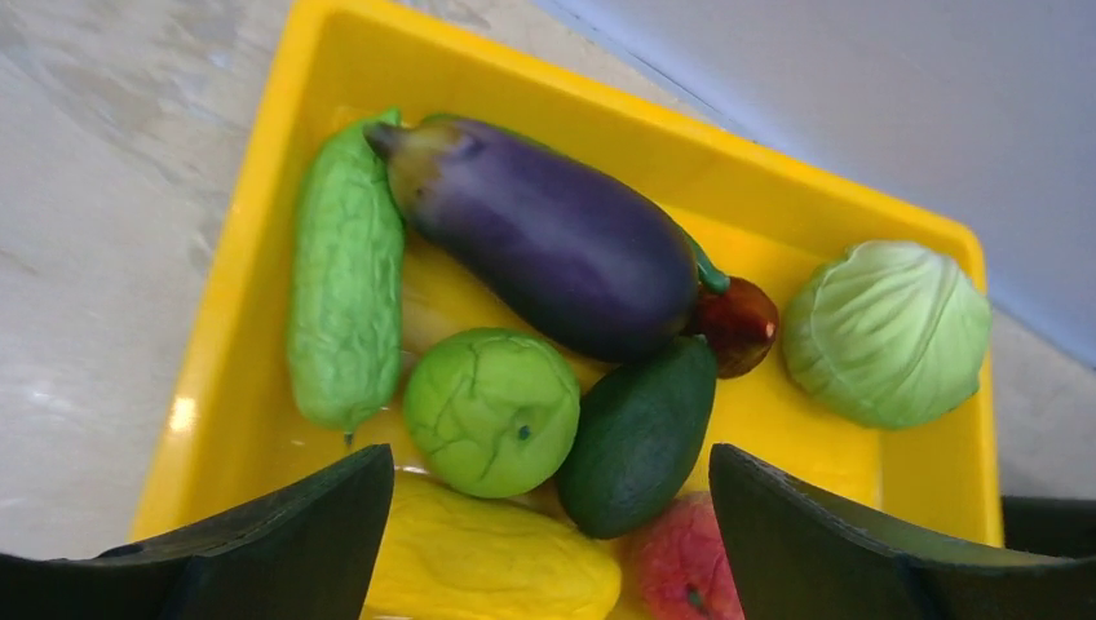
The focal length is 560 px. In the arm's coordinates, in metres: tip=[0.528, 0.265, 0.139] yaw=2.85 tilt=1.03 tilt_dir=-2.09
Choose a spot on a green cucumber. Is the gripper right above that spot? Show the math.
Green cucumber: at (343, 310)
Spot straight below the gripper: (495, 457)
Gap right in the image ≈ -0.053 m
Gap up in the image ≈ 0.052 m
Image right, in the arm's axes = (cos(yaw), sin(yaw)) = (cos(2.85), sin(2.85)) = (-0.958, 0.287)
Image up, in the arm's axes = (-sin(yaw), cos(yaw)) = (-0.287, -0.958)
Move = gap right * image right + gap up * image up = -0.053 * (-0.958, 0.287) + 0.052 * (-0.287, -0.958) = (0.036, -0.065) m
New position = tip + move = (0.528, 0.265) + (0.036, -0.065) = (0.564, 0.200) m
Distance to move = sqrt(0.036^2 + (-0.065)^2) = 0.074 m
Lined up (within 0.02 m)? 0.074 >= 0.02, so no
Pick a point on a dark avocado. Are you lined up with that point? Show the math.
Dark avocado: at (640, 433)
Spot straight below the gripper: (495, 457)
Gap right in the image ≈ 0.063 m
Gap up in the image ≈ 0.009 m
Image right, in the arm's axes = (cos(yaw), sin(yaw)) = (cos(2.85), sin(2.85)) = (-0.958, 0.287)
Image up, in the arm's axes = (-sin(yaw), cos(yaw)) = (-0.287, -0.958)
Move = gap right * image right + gap up * image up = 0.063 * (-0.958, 0.287) + 0.009 * (-0.287, -0.958) = (-0.063, 0.009) m
New position = tip + move = (0.528, 0.265) + (-0.063, 0.009) = (0.465, 0.274) m
Distance to move = sqrt((-0.063)^2 + 0.009^2) = 0.064 m
Lined up (within 0.02 m)? 0.064 >= 0.02, so no
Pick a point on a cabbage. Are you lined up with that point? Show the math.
Cabbage: at (885, 330)
Spot straight below the gripper: (495, 457)
Gap right in the image ≈ 0.181 m
Gap up in the image ≈ 0.057 m
Image right, in the arm's axes = (cos(yaw), sin(yaw)) = (cos(2.85), sin(2.85)) = (-0.958, 0.287)
Image up, in the arm's axes = (-sin(yaw), cos(yaw)) = (-0.287, -0.958)
Move = gap right * image right + gap up * image up = 0.181 * (-0.958, 0.287) + 0.057 * (-0.287, -0.958) = (-0.190, -0.003) m
New position = tip + move = (0.528, 0.265) + (-0.190, -0.003) = (0.338, 0.262) m
Distance to move = sqrt((-0.190)^2 + (-0.003)^2) = 0.190 m
Lined up (within 0.02 m)? 0.190 >= 0.02, so no
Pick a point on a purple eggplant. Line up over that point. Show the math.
Purple eggplant: at (557, 252)
Spot straight below the gripper: (495, 457)
Gap right in the image ≈ 0.020 m
Gap up in the image ≈ 0.075 m
Image right, in the arm's axes = (cos(yaw), sin(yaw)) = (cos(2.85), sin(2.85)) = (-0.958, 0.287)
Image up, in the arm's axes = (-sin(yaw), cos(yaw)) = (-0.287, -0.958)
Move = gap right * image right + gap up * image up = 0.020 * (-0.958, 0.287) + 0.075 * (-0.287, -0.958) = (-0.041, -0.066) m
New position = tip + move = (0.528, 0.265) + (-0.041, -0.066) = (0.487, 0.199) m
Distance to move = sqrt((-0.041)^2 + (-0.066)^2) = 0.078 m
Already lined up (within 0.02 m)? 0.078 >= 0.02, so no
